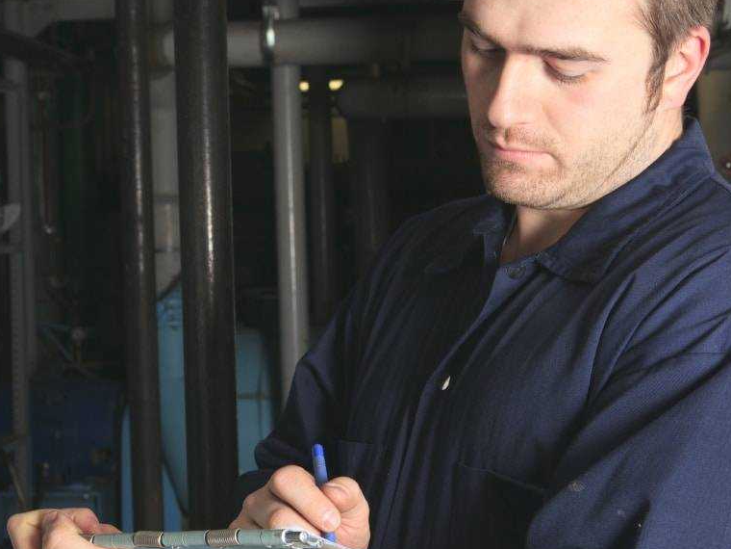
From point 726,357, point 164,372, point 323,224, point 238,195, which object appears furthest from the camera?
point 238,195

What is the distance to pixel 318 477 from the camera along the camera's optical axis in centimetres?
123

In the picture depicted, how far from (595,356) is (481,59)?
29cm

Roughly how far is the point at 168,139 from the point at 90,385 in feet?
3.29

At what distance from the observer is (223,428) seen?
2357mm

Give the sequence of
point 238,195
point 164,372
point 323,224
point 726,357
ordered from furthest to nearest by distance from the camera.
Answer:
point 238,195, point 323,224, point 164,372, point 726,357

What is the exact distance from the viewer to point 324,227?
244 inches

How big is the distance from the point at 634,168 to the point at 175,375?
373cm

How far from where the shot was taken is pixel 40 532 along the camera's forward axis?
1.03m

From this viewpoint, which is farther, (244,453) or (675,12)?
(244,453)

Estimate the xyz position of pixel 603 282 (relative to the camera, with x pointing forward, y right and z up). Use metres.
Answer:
(1.14, 0.20, -0.01)

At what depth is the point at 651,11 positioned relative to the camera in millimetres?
1127

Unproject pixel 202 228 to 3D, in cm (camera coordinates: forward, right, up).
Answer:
(230, -29, 8)

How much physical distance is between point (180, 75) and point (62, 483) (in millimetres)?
3008

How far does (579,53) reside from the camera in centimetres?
112

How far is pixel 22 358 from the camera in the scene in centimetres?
422

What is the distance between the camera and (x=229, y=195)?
2.41 m

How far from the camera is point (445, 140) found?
26.3 feet

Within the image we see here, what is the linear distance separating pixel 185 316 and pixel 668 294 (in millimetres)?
1362

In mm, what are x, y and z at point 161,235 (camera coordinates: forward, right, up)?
(4886, -770, 147)

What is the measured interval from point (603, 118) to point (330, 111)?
526 centimetres

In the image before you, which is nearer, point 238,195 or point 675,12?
point 675,12
